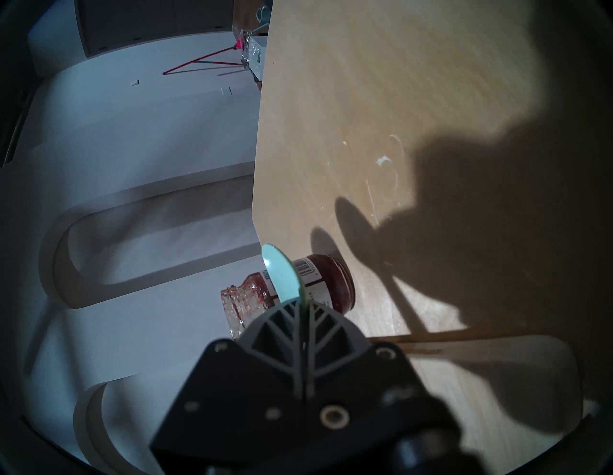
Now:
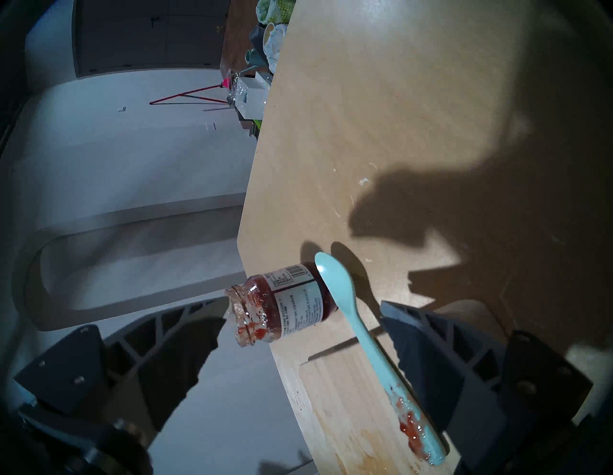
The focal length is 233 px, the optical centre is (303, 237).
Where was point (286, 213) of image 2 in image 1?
[294, 193]
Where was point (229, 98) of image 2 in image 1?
[243, 59]
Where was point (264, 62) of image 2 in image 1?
hidden
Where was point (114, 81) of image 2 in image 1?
[124, 56]
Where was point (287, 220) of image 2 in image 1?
[296, 200]
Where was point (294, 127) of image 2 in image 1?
[295, 87]
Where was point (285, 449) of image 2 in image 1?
hidden
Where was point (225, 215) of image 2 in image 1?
[246, 184]
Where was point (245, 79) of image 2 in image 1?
[258, 38]
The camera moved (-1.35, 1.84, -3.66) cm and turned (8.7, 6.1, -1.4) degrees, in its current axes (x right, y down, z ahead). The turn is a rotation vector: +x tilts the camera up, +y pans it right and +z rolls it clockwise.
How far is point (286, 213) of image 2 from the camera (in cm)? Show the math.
Same point in image 1: (294, 193)
Lens distortion: small
With the camera's turn undone = (294, 193) rotated by (-8.7, -6.1, 1.4) degrees = (270, 228)
Disparity in x = 270 − 286 = -16 px
Pixels from centre = 270 − 303 = -33 px
Depth = (focal length × move right − pixels from centre × move ahead) / disparity = (233 × (-1.35) − (-33) × (-3.66)) / (-16) = (-314.55 − 120.78) / (-16) = -435.33 / (-16) = 27.2 cm
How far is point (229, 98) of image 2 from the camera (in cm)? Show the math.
Same point in image 1: (243, 59)
Lens distortion: too large to triangulate
Estimated depth ≈ 285.8 cm
